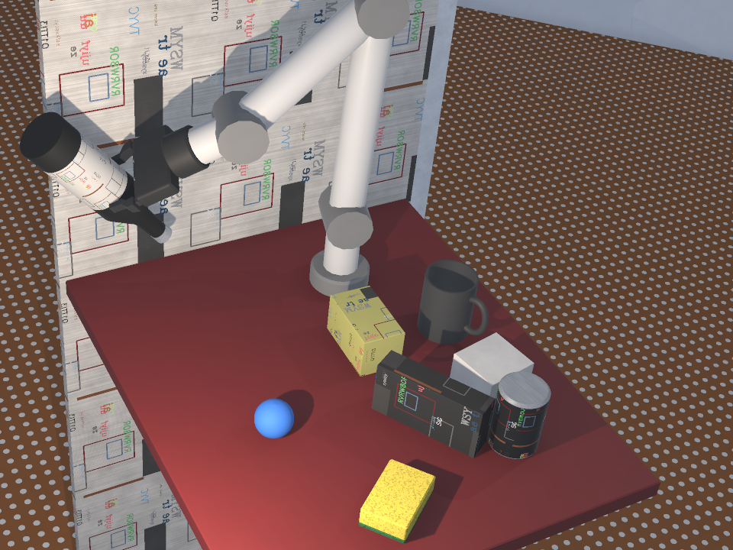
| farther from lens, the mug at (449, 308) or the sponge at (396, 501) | The mug |
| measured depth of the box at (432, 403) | 1.82 meters |
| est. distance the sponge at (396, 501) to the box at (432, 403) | 0.17 meters |
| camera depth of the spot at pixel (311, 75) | 1.80 meters |
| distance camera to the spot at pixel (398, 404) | 1.85 meters |
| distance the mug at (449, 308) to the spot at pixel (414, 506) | 0.37 meters |
